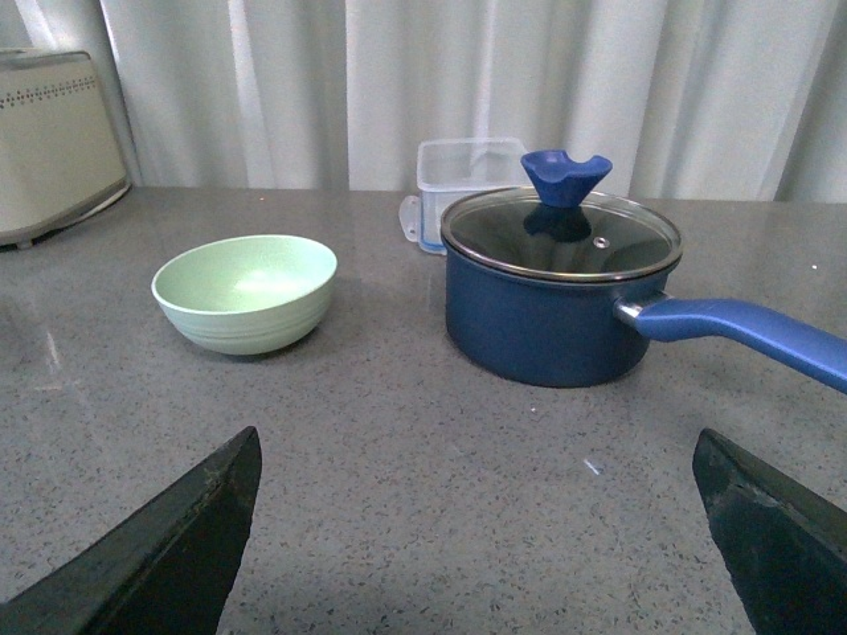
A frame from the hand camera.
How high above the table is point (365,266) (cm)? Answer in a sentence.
Measured up from the table, point (365,266) is at 0.0 cm.
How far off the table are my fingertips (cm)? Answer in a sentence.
The tool tip's height over the table is 15.7 cm.
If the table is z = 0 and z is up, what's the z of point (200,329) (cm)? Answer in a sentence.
Measured up from the table, point (200,329) is at 4.2 cm.
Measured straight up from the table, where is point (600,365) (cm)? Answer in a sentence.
Relative to the table, the height of point (600,365) is 2.0 cm.
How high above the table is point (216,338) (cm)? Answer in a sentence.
Relative to the table, the height of point (216,338) is 3.4 cm.
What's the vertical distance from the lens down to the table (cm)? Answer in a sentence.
The camera is 22.7 cm above the table.
